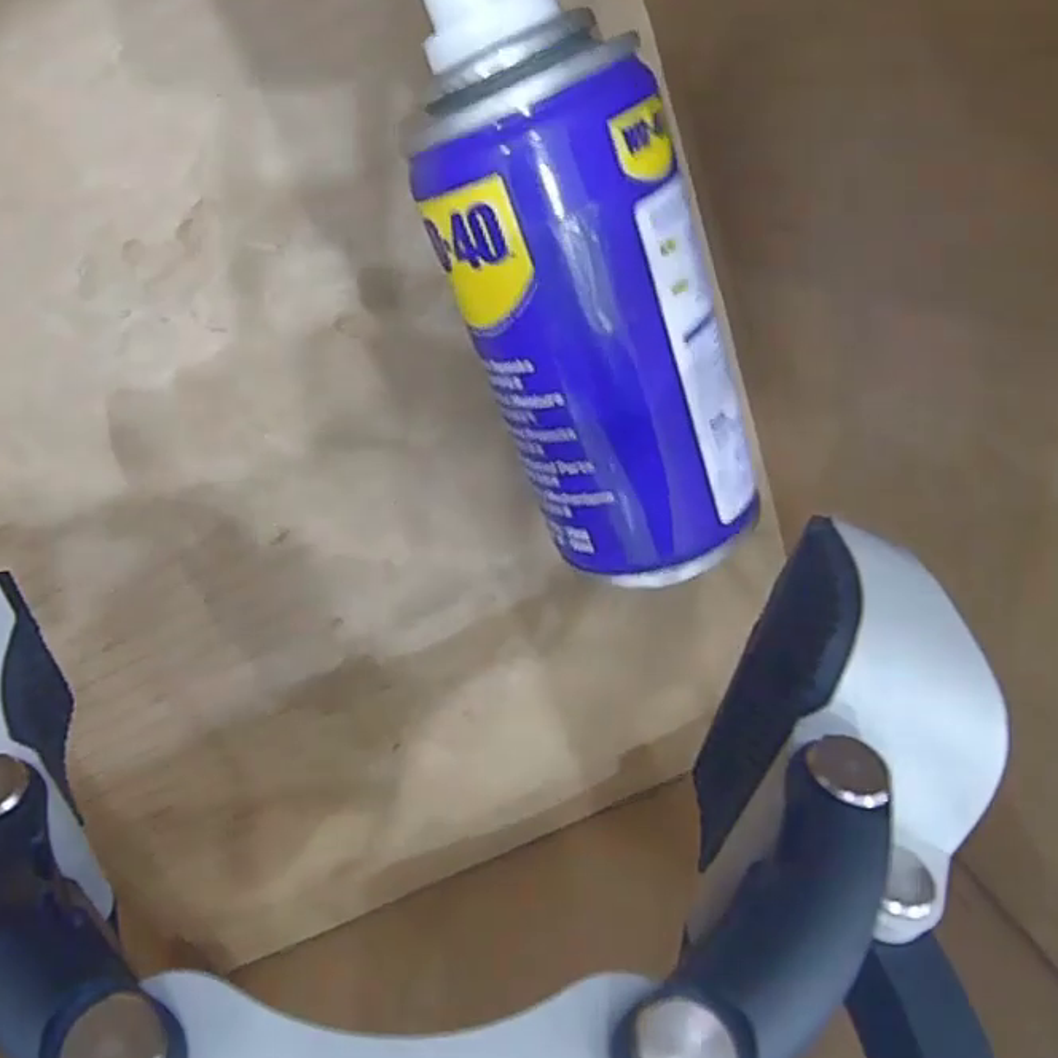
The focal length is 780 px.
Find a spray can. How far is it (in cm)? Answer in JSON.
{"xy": [547, 182], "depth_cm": 12.4}
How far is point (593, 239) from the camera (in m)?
0.128
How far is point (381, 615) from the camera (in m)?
0.205
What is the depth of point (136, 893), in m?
0.230
